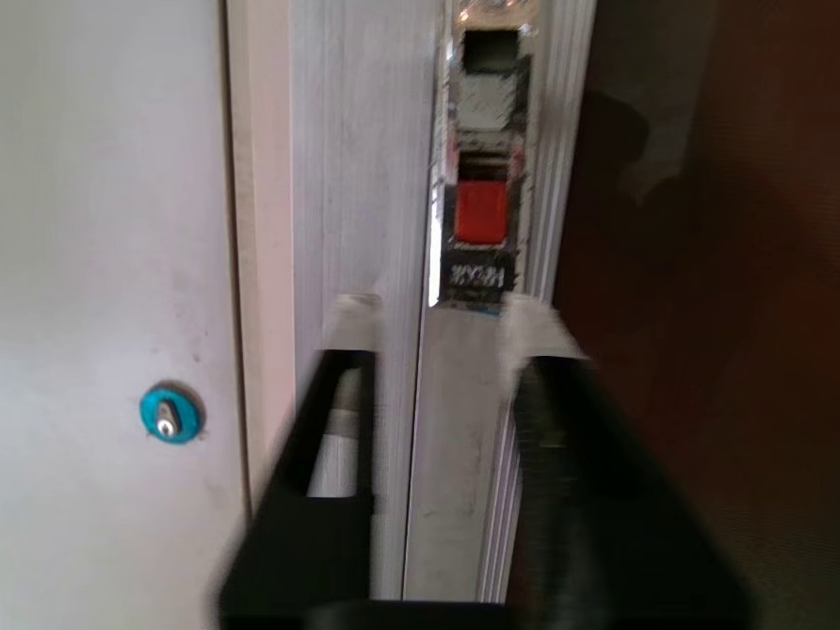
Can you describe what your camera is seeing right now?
My gripper's two dark, pale-tipped fingers point towards a silvery vertical frame with a worn metal latch fitting set into it. On the left is a pale panel with a small round turquoise fitting, and on the right is a dark reddish-brown surface with faint reflections.

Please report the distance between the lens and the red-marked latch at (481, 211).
Approximately 13.1 centimetres.

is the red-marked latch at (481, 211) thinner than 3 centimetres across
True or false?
True.

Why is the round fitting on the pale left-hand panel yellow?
It's turquoise, not yellow.

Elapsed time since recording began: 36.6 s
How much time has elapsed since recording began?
36.6 seconds have elapsed since recording began.

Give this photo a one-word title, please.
Latch

